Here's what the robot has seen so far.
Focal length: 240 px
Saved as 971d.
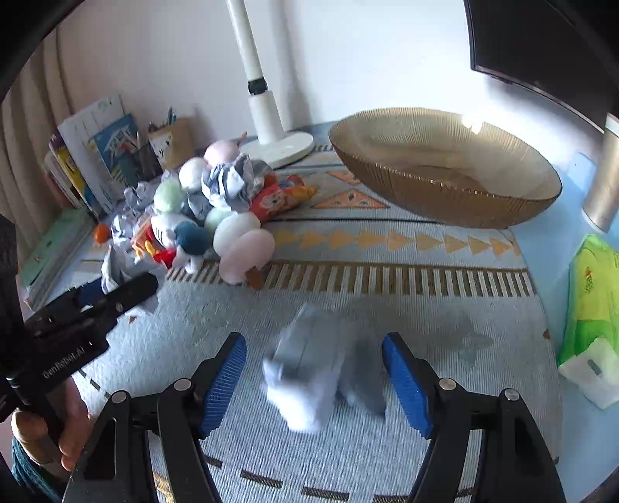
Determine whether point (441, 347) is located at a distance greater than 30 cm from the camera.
Nope

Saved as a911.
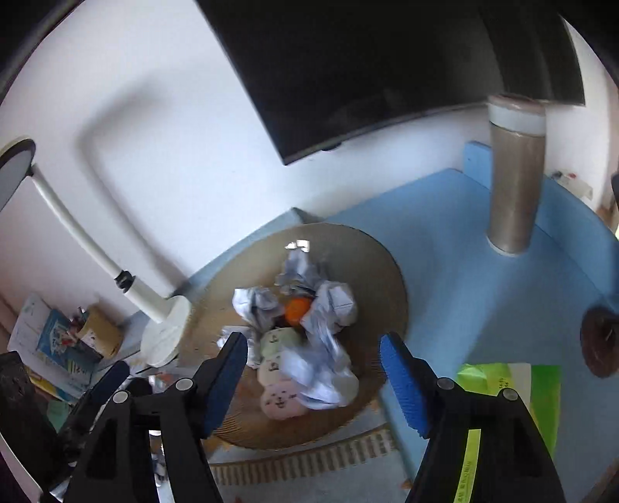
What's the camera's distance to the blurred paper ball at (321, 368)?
Approx. 18.1 cm

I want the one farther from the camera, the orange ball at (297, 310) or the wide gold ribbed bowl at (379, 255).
The orange ball

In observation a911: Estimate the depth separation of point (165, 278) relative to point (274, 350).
Approx. 18.6 cm

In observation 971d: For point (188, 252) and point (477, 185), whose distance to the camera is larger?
Point (477, 185)

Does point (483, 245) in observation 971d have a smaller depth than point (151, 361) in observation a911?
Yep

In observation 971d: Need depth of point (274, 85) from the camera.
Approx. 35.7 cm

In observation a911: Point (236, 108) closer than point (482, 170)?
Yep

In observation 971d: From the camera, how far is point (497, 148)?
Approx. 21.8 cm

